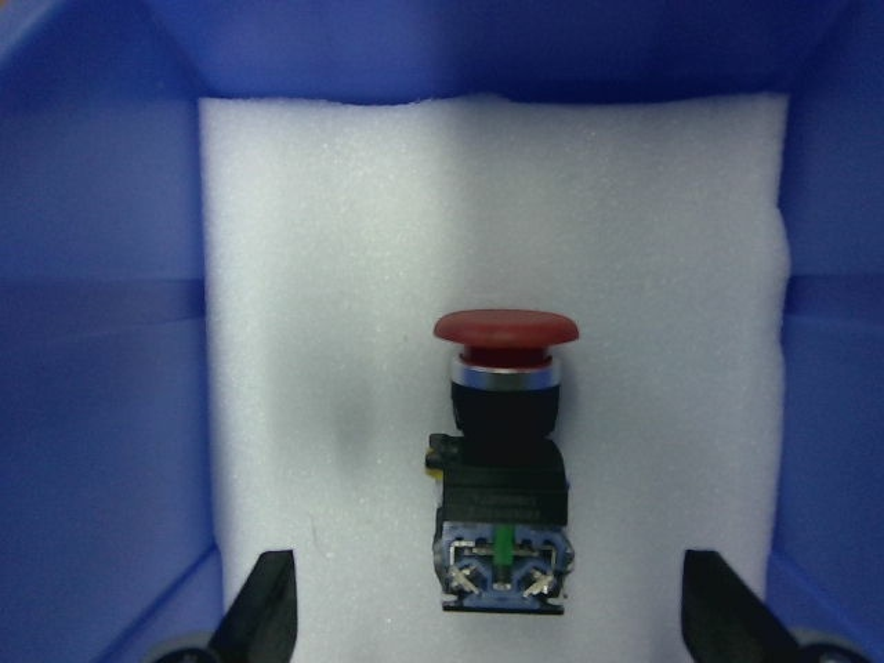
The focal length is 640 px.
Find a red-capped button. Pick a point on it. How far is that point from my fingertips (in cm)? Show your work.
Where the fingertips would meet: pixel (495, 563), depth ≈ 16.0 cm
Red-capped button: pixel (499, 337), depth ≈ 15.9 cm
Forward = object depth - fingertip depth = 15.9 - 16.0 = -0.1 cm
Right of the fingertips ≈ 0.1 cm
Down from the fingertips ≈ -5.7 cm
Distance = sqrt(forward^2 + right^2 + down^2) = sqrt((-0.1)^2 + 0.1^2 + (-5.7)^2) = 5.7 cm
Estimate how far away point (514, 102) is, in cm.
18.8
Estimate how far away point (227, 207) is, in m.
0.192
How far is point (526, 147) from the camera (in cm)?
18.8
